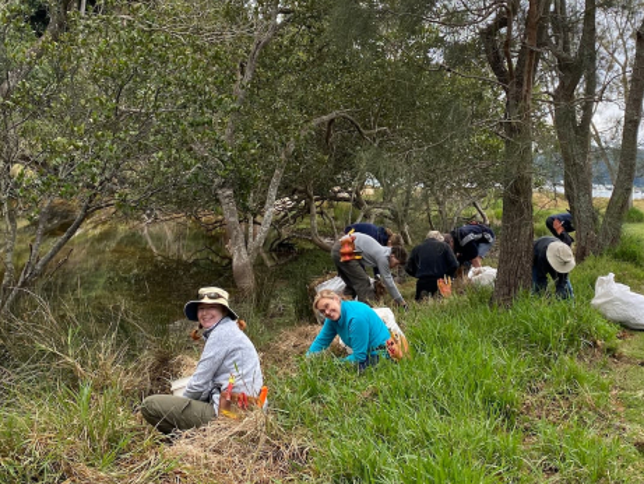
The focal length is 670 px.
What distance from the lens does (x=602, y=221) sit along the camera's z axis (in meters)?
10.7

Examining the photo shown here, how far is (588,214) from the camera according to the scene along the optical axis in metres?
10.7

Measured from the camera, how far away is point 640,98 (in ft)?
32.2

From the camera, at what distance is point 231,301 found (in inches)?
397

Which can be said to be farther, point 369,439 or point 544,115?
point 544,115

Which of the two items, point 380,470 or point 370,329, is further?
point 370,329

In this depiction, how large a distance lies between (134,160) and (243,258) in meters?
3.00

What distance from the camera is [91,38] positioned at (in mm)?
8088

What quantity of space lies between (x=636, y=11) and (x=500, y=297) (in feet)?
23.1

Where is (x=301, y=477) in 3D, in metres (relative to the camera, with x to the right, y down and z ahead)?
(-0.11, 1.24, 3.51)

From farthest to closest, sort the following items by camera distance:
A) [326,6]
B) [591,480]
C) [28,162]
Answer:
[326,6] > [28,162] > [591,480]

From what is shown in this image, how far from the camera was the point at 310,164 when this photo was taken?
12435 millimetres

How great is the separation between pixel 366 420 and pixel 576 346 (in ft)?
8.26

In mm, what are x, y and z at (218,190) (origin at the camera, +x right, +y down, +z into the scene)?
(-1528, -759, 10128)

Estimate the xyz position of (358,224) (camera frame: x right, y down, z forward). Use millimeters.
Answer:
(560, -262, 10092)

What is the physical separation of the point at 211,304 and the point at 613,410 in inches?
110

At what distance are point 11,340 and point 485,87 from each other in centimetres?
837

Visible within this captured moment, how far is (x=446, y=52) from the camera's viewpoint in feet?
25.2

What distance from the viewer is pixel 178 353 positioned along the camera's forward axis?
6.68 m

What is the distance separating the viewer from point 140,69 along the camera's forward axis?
768 cm

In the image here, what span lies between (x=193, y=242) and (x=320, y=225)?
359 cm

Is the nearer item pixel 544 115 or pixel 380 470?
pixel 380 470

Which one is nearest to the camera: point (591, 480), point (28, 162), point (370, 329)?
point (591, 480)
